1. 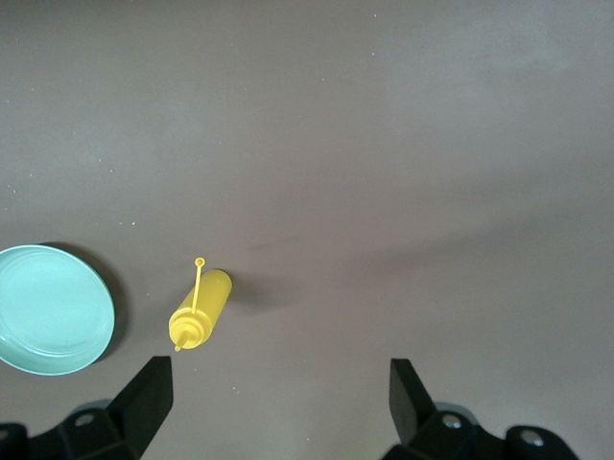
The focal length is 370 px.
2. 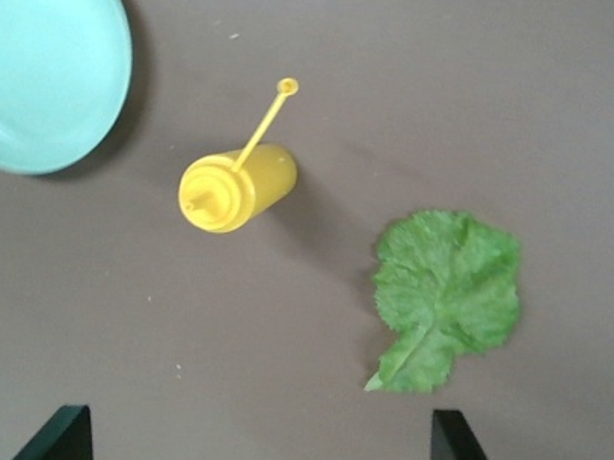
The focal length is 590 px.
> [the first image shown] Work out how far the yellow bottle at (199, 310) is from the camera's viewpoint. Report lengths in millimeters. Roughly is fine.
406mm.
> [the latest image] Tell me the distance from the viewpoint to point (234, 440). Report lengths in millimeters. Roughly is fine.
534mm.
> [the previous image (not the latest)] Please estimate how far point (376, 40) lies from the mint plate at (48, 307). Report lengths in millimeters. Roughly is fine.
592mm.
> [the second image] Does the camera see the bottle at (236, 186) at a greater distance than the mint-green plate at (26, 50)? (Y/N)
N.
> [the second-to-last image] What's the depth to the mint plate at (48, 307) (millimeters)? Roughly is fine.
539mm.
